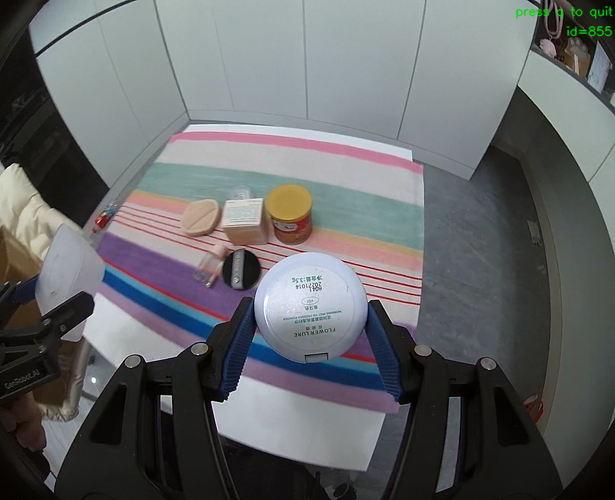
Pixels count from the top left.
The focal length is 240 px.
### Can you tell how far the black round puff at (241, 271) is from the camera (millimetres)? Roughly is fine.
294

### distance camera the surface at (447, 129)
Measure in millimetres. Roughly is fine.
862

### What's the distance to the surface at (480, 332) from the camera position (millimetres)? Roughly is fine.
658

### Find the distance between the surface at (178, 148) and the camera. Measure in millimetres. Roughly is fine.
462

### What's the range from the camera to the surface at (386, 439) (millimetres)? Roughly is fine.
520

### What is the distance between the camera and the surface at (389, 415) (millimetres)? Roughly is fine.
562

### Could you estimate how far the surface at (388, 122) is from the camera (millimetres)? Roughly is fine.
974

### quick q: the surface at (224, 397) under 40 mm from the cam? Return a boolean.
false

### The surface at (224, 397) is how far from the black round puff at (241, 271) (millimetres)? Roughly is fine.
241

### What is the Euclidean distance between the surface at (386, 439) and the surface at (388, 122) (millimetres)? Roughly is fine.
1275

